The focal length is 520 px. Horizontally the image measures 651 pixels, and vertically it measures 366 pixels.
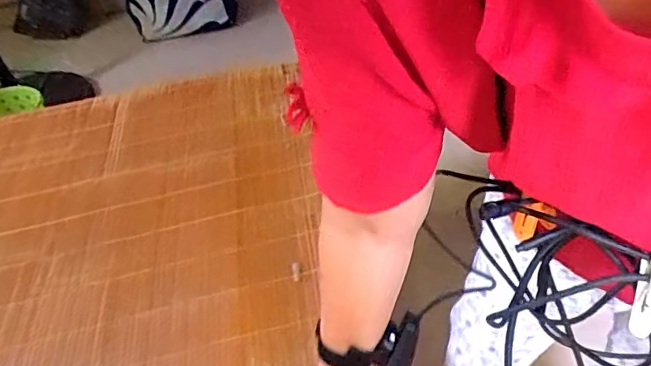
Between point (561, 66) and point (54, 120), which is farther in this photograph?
point (54, 120)

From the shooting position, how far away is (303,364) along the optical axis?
715mm

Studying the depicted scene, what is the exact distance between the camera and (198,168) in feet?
3.331

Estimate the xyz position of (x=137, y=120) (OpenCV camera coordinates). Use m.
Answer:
(-0.360, -0.125, 1.138)

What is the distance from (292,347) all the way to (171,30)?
5.994ft

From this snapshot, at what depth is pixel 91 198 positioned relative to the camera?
1.029 metres

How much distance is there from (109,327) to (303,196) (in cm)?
34.0

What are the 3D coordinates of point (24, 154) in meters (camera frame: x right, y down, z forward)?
(-0.565, -0.055, 1.147)

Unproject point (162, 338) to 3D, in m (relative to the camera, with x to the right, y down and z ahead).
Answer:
(-0.216, 0.218, 0.784)

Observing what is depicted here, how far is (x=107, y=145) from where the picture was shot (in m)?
1.119

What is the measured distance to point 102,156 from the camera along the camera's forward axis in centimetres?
110.0

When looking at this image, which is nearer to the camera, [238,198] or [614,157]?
[614,157]

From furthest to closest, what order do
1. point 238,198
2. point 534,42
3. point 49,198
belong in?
point 49,198, point 238,198, point 534,42

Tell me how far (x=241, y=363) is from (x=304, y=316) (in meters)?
0.102

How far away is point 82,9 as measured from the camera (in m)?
2.472

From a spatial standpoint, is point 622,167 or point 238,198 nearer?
point 622,167

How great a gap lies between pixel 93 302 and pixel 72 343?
66 millimetres

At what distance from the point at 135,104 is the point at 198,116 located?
16.2cm

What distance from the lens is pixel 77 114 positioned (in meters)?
1.192

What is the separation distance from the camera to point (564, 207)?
0.309 metres

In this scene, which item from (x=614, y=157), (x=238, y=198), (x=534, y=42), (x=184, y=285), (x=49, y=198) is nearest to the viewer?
(x=534, y=42)

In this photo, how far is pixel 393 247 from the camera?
17.37 inches

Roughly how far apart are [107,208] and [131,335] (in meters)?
0.287
